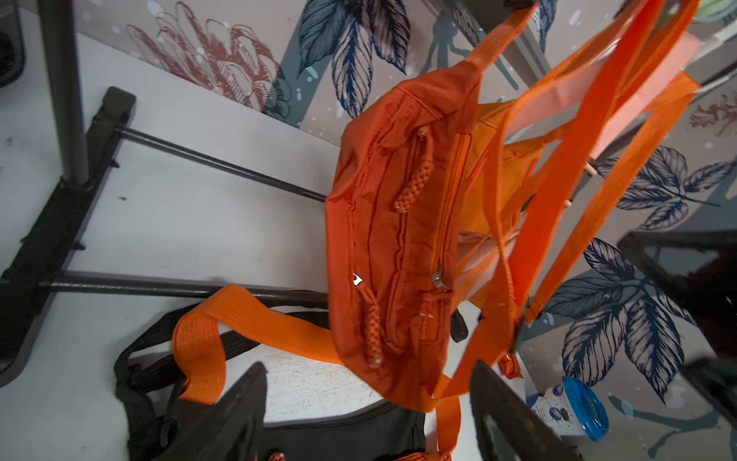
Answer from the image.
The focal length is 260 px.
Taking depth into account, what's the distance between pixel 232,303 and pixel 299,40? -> Around 45.9 cm
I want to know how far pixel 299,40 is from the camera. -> Around 48.6 cm
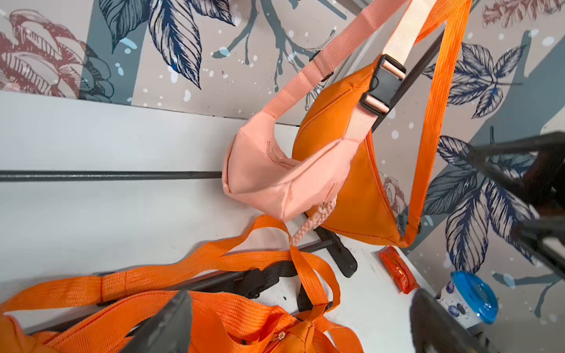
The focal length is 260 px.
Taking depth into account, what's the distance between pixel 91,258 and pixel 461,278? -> Around 64.1 cm
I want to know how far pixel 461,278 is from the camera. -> Around 54.8 cm
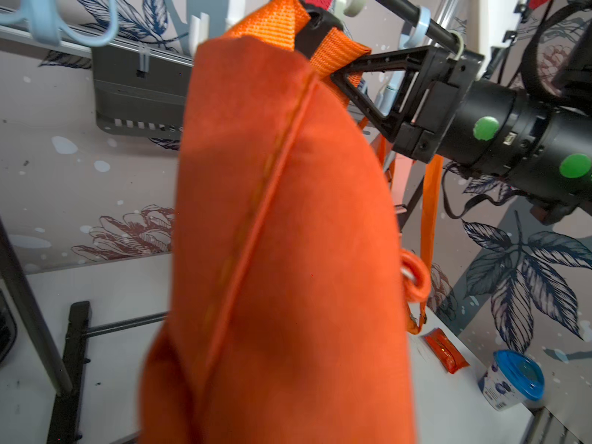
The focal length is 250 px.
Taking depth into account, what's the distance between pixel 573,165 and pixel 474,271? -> Around 64.7 cm
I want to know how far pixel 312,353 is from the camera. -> Around 6.4 cm
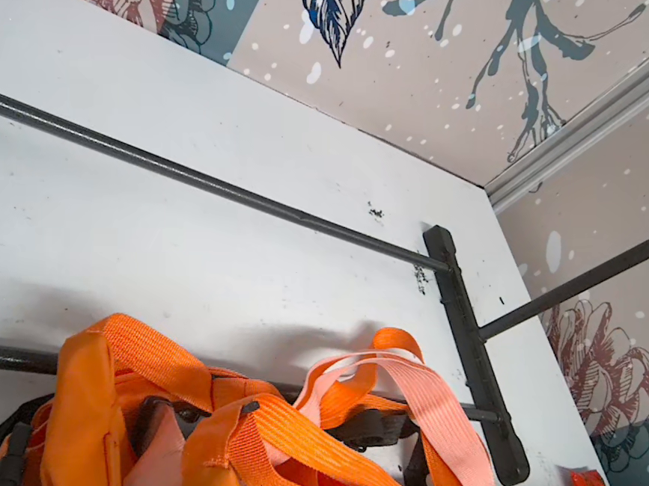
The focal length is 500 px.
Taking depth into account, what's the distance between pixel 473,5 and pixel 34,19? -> Around 50.8 cm
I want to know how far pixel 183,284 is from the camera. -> Around 39.9 cm
